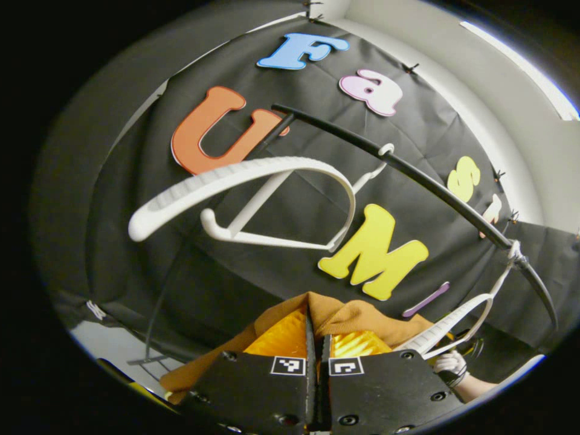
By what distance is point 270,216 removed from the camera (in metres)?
0.510

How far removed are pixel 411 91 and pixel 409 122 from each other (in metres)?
0.175

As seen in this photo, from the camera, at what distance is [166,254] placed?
1.675ft

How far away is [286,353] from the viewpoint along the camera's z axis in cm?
7.3

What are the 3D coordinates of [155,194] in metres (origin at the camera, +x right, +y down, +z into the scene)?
(-0.410, -0.080, 0.477)

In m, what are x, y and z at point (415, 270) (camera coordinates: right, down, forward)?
(0.462, 0.225, 0.582)

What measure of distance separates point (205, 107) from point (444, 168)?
0.822 meters

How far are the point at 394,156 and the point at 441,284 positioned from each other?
2.629ft

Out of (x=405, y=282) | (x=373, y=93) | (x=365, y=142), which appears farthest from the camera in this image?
(x=405, y=282)

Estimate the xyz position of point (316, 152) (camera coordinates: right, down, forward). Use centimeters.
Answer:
(6.8, -19.9, 49.1)

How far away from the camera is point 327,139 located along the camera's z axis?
0.486 m

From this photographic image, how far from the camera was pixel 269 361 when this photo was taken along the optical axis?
60 millimetres

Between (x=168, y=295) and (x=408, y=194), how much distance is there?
0.912m

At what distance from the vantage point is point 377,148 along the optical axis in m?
0.195

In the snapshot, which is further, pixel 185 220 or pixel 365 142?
pixel 185 220

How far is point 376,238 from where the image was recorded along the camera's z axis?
53.3 cm

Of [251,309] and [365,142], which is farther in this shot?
[251,309]

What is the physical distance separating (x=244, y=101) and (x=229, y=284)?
605 millimetres

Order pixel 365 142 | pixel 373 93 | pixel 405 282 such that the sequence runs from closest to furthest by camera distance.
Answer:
pixel 365 142
pixel 373 93
pixel 405 282

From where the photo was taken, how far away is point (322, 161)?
19.50 inches

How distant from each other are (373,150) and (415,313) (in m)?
0.837

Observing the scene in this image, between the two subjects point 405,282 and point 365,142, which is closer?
point 365,142

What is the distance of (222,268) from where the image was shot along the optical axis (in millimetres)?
526
